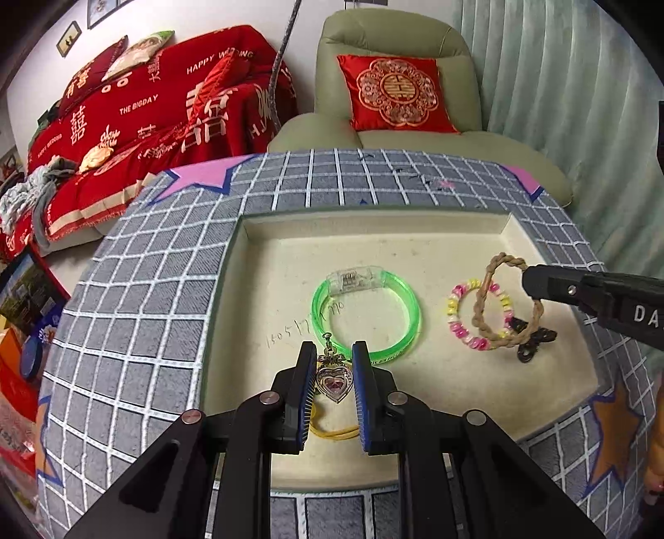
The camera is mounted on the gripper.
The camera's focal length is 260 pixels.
Prompt: Camera-to-surface at [316, 285] range?
Response: 208 mm

Prompt: what depth is the surface at [494, 320] at
Response: 183 mm

Prompt: Is the surface at [525, 421] in excess of 60 mm from the lens?
Response: yes

Prompt: The surface at [120, 247] — depth?
Response: 249 mm

Prompt: Guess how far the surface at [531, 193] is from the lens.
Response: 341 mm

Prompt: Estimate the distance that separates the surface at [525, 421] and the surface at [494, 320].
Response: 89 mm

Prompt: Distance, the surface at [531, 193] to the surface at [411, 358]?
Response: 410 mm

Prompt: For the log: distance between the surface at [120, 247] and the surface at [487, 390]?
Response: 426 mm

